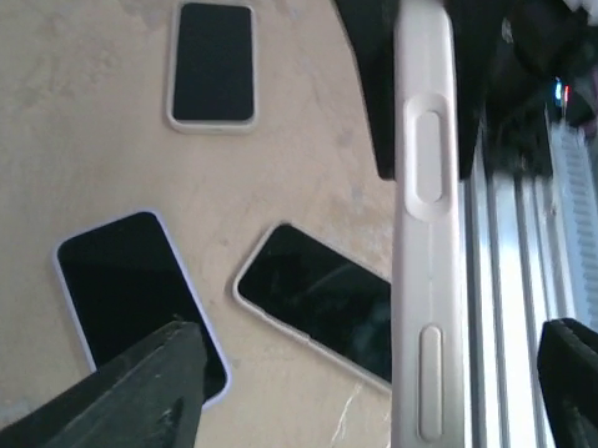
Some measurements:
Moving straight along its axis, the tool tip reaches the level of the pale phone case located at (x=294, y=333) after 19.3 cm.
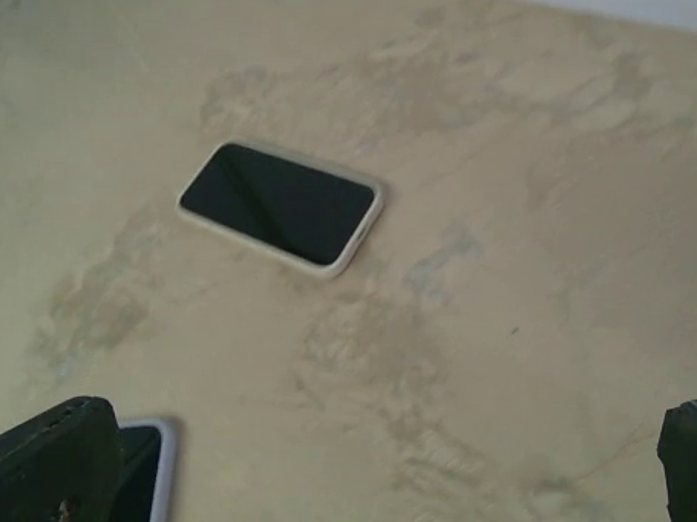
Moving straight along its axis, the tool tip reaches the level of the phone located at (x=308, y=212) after 30.5 cm.
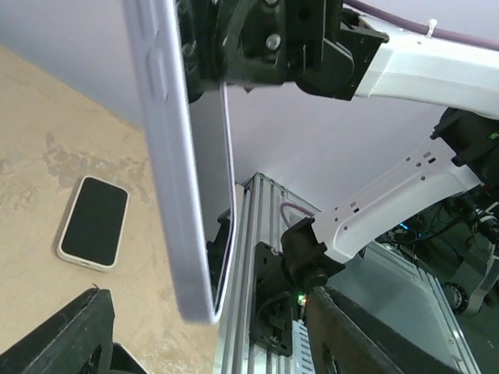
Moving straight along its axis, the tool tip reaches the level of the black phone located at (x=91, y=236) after 32.5 cm.
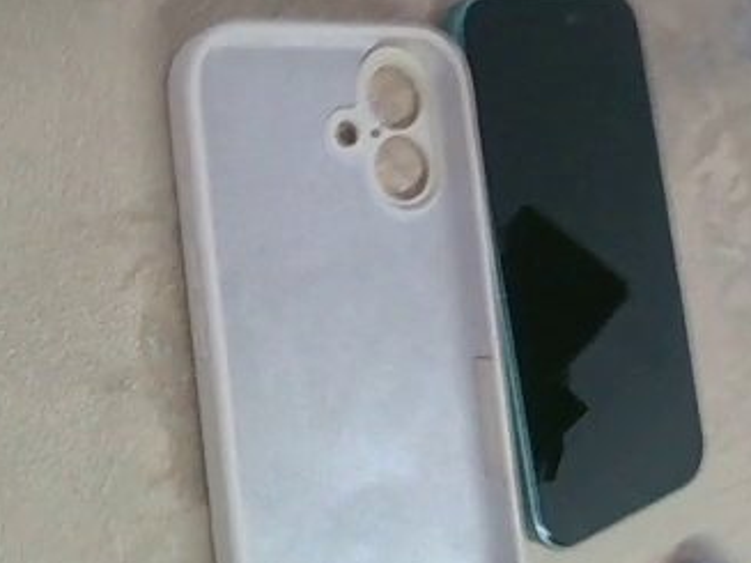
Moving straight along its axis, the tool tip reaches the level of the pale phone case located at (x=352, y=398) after 9.5 cm.
